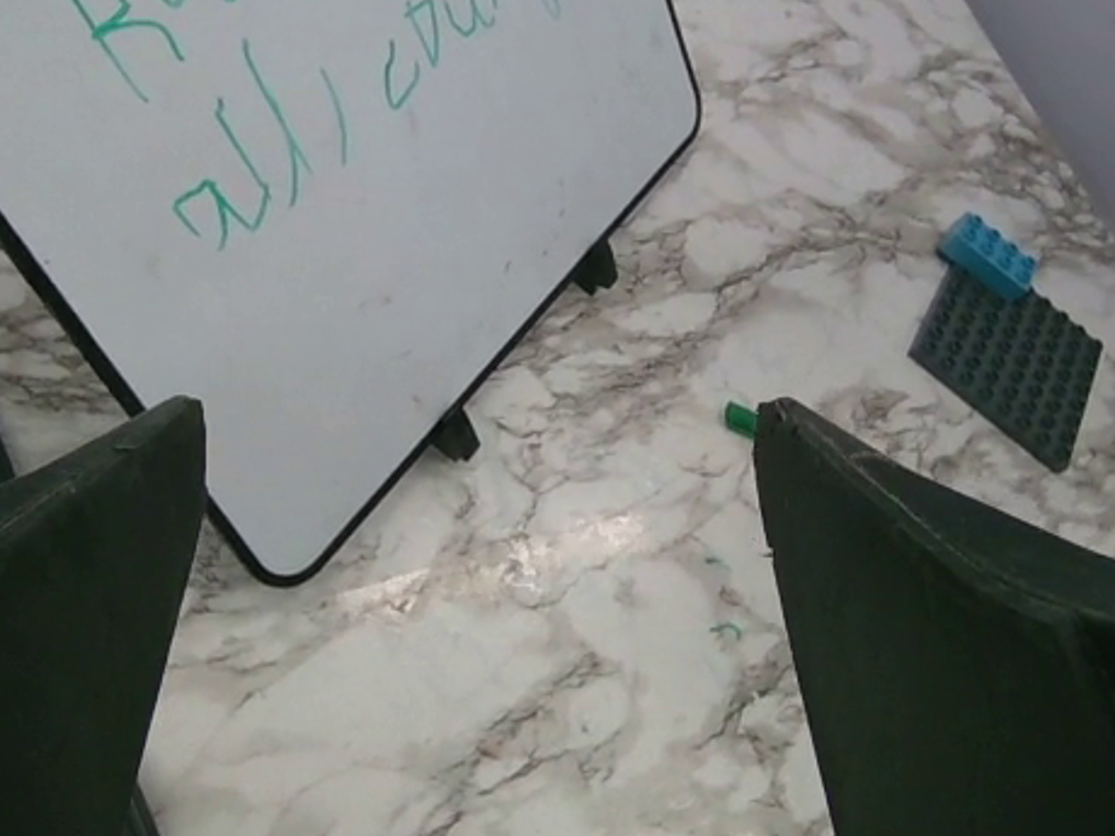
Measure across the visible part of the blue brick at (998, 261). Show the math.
Physical size ≈ 6.5 cm
Edge pixels: (952, 231), (1028, 282)
Size in the image = √((1028 − 952)² + (282 − 231)²) = 92 px
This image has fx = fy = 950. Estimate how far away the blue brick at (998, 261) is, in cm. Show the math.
Depth = focal length × physical size ÷ size in the image = 950 × 6.5 ÷ 92 = 67.1 cm
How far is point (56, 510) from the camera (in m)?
0.099
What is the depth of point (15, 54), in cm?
31.2
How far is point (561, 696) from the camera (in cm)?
45.7
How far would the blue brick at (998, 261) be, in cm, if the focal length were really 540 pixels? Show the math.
Depth = focal length × physical size ÷ size in the image = 540 × 6.5 ÷ 92 = 38.2 cm
